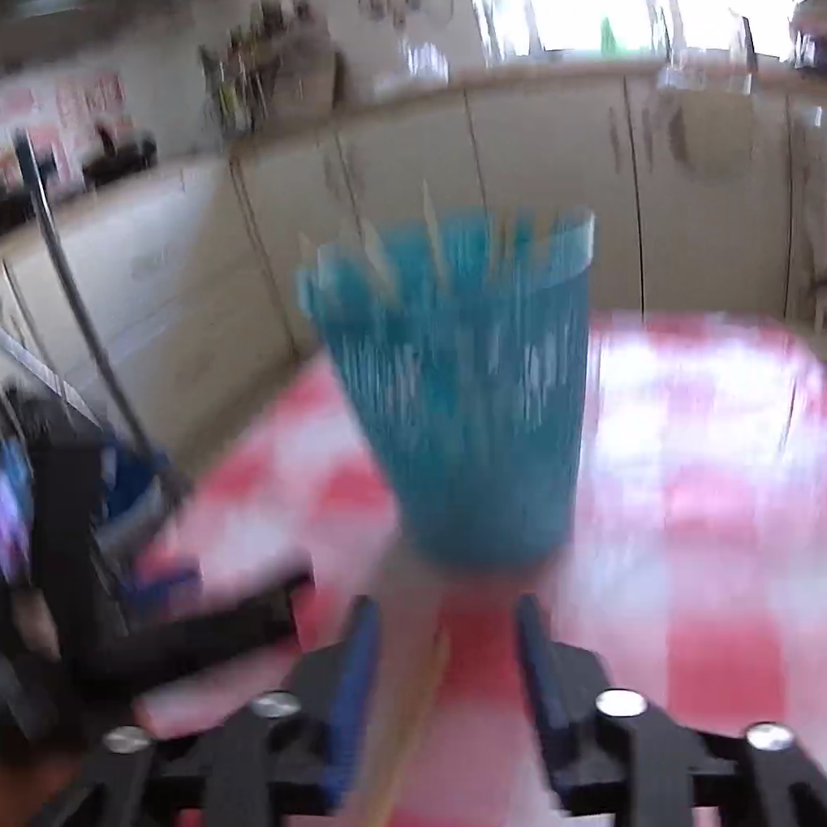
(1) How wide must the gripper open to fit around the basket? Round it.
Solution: I'd estimate 10 centimetres.
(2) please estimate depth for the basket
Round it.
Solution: It's roughly 18 centimetres from the lens.
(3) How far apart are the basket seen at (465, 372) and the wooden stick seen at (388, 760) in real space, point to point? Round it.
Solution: Straight line: 16 centimetres.
